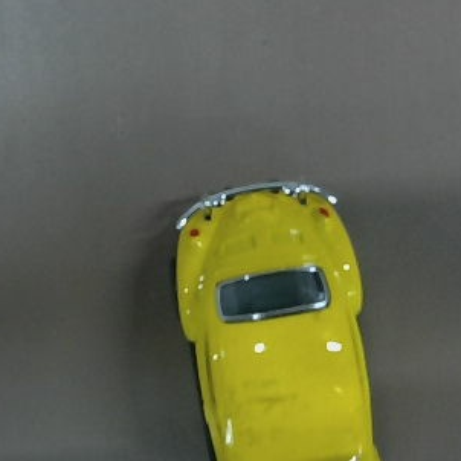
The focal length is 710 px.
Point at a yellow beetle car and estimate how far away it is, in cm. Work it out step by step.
Position in the image: (267, 283)
Endpoints: (200, 391), (365, 369)
Span in the image = √((365 - 200)² + (391 - 369)²) = 166 px
True span ≈ 4.1 cm
Distance = focal length · true span / span in the image = 710 · 4.1 / 166 = 17.5 cm
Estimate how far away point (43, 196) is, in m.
0.20
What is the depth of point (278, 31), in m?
0.19
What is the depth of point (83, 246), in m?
0.20
